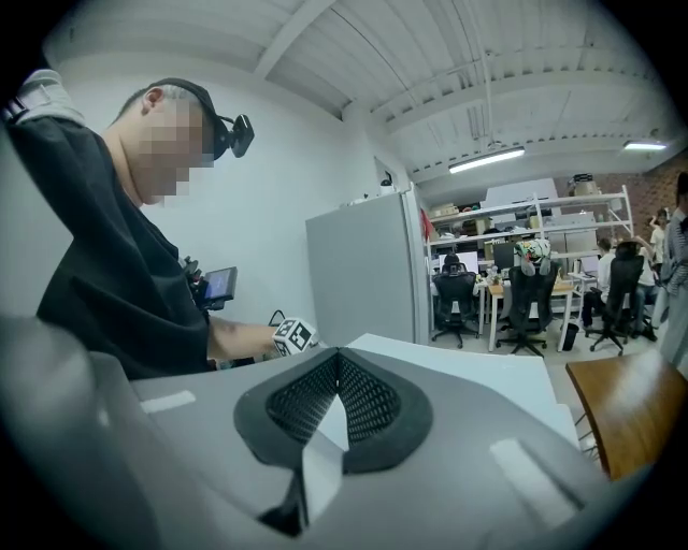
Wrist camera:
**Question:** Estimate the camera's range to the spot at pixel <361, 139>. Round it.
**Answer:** 47in

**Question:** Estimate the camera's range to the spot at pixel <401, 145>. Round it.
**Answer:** 77in

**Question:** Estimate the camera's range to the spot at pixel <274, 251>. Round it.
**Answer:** 32in

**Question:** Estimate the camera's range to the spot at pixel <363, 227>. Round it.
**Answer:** 26in

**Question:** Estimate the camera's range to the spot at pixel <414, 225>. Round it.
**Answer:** 22in

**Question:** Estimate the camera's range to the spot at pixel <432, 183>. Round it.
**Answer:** 110in

